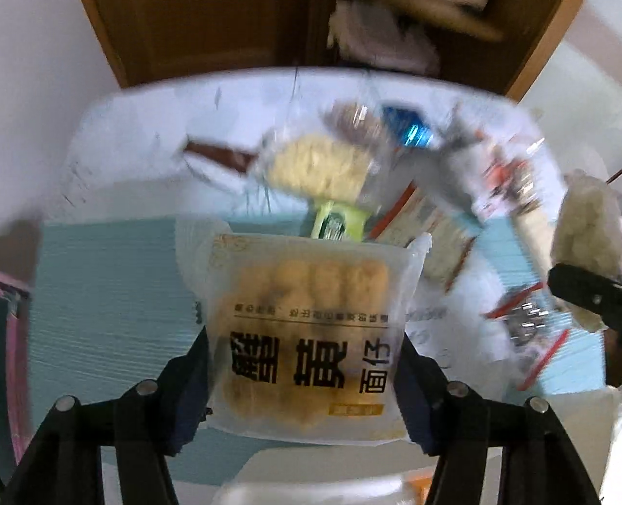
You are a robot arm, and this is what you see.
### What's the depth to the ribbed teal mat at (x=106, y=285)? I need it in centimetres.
22.1 centimetres, roughly.

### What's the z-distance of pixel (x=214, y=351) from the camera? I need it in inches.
Maybe 3.8 inches.

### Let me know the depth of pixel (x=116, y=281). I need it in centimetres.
Pixel (x=116, y=281) sits about 22.3 centimetres away.

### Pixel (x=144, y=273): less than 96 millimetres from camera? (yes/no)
no

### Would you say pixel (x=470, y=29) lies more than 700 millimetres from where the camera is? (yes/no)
no

